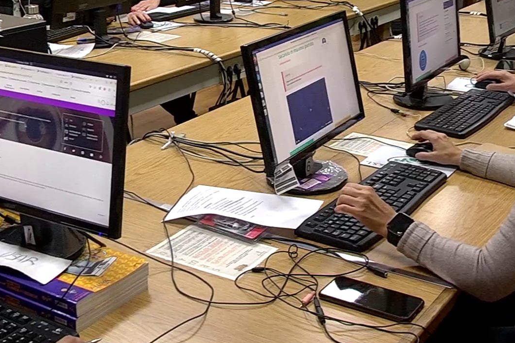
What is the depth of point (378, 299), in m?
1.343
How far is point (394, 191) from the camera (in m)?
1.712
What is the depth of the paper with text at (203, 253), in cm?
152.1
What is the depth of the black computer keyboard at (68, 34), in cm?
337.1
